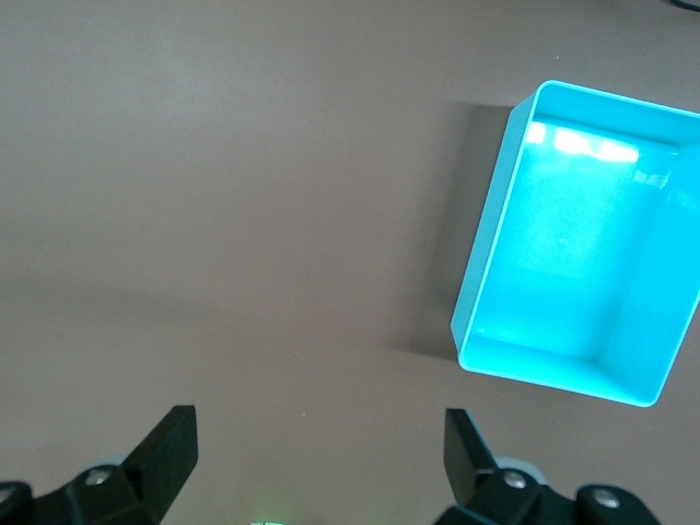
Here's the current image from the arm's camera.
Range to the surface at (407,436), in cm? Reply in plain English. From the lens, the surface at (407,436) is about 62.0 cm away.
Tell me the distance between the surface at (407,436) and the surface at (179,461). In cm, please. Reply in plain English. The real-world distance between the surface at (407,436) and the surface at (179,461) is approximately 53.8 cm.
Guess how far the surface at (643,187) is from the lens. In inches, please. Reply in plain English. In camera coordinates, the surface at (643,187) has a depth of 21.0 in.
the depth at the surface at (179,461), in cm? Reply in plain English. From the viewpoint of this photo, the surface at (179,461) is 13.5 cm away.
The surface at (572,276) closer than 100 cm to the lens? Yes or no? Yes.
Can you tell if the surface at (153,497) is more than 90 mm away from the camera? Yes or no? Yes.
